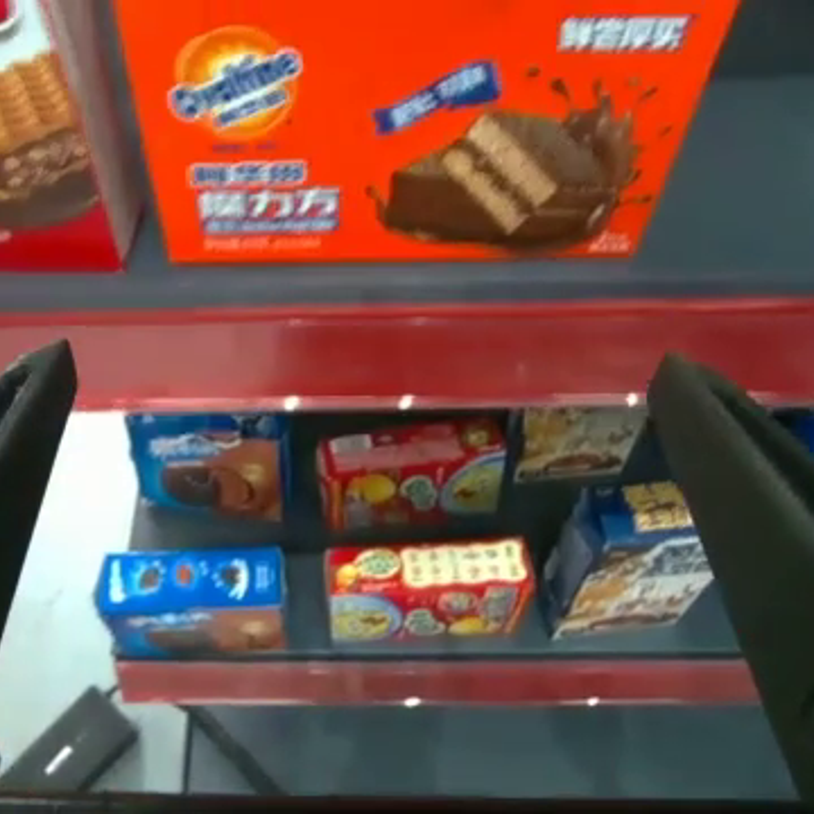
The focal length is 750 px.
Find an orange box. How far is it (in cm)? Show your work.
Position in the image: (385, 127)
Edges: (143, 131), (683, 131)
Span in the image = 683 - 143 = 540 px
Real span ≈ 16.1 cm
Distance = focal length · real span / span in the image = 750 · 16.1 / 540 = 22.4 cm
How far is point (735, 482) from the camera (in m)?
0.100
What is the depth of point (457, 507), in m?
0.601
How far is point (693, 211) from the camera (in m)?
0.275
